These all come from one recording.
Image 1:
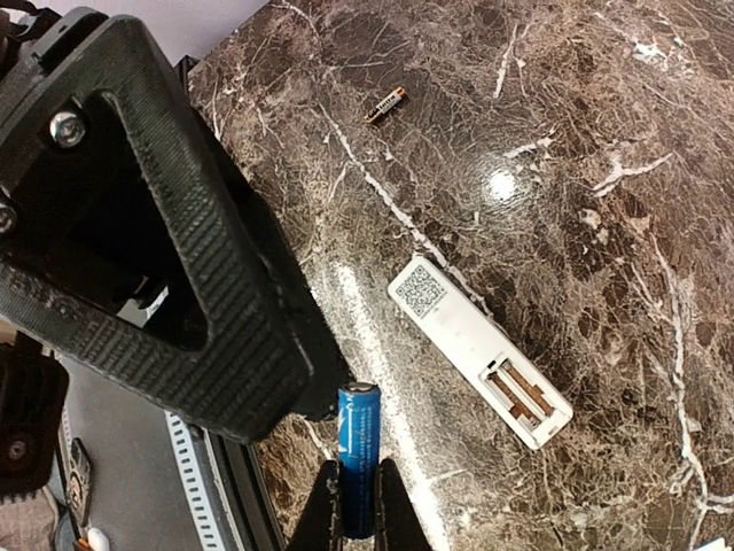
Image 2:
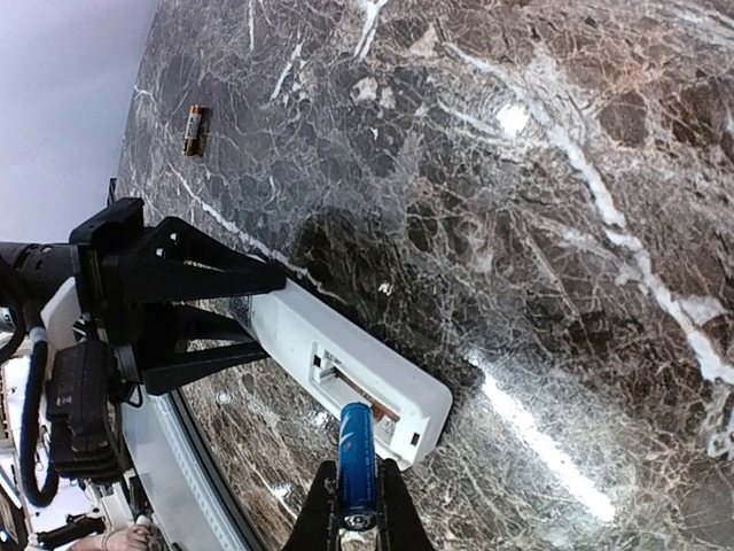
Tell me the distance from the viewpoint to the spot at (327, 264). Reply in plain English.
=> The spot at (327, 264) sits 0.19 m from the camera.
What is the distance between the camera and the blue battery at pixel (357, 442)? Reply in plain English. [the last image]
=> The range from the camera to the blue battery at pixel (357, 442) is 0.10 m.
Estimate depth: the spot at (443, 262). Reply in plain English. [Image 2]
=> The camera is separated from the spot at (443, 262) by 0.14 m.
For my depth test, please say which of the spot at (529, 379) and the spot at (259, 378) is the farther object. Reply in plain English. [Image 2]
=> Between the spot at (529, 379) and the spot at (259, 378), the more distant from the lens is the spot at (259, 378).
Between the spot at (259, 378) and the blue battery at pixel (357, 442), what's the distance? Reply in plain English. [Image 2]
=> The spot at (259, 378) and the blue battery at pixel (357, 442) sit about 0.16 m from each other.
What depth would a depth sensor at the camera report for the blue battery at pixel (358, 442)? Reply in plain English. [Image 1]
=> The blue battery at pixel (358, 442) is at a depth of 0.09 m.
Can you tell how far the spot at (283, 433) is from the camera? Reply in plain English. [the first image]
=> The camera sees the spot at (283, 433) at a depth of 0.32 m.
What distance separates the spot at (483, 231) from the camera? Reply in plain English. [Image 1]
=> The estimated depth of the spot at (483, 231) from the camera is 0.27 m.
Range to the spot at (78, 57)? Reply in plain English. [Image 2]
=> The z-distance from the camera to the spot at (78, 57) is 0.43 m.
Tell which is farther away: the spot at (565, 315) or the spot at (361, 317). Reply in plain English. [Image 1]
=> Of the two, the spot at (565, 315) and the spot at (361, 317), the farther is the spot at (361, 317).
